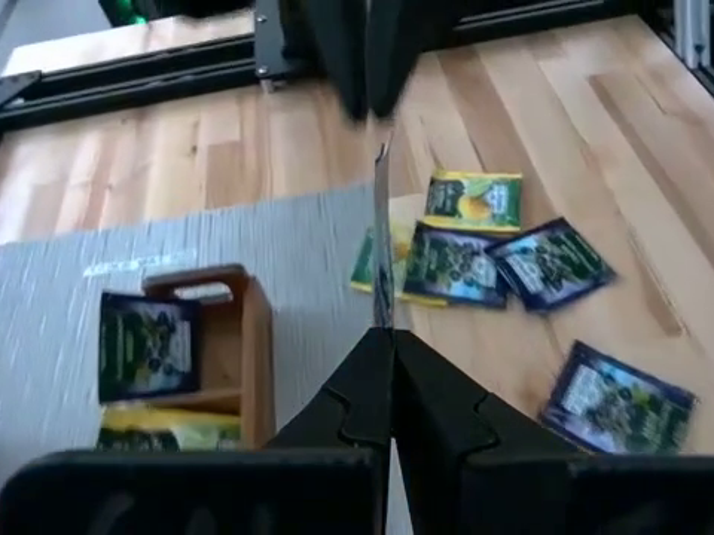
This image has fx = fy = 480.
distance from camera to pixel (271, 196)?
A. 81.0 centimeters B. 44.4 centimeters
B
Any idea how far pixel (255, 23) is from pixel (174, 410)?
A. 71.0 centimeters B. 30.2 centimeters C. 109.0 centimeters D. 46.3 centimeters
D
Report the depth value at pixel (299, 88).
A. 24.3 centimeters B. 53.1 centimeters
B
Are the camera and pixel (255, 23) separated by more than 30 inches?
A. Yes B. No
B
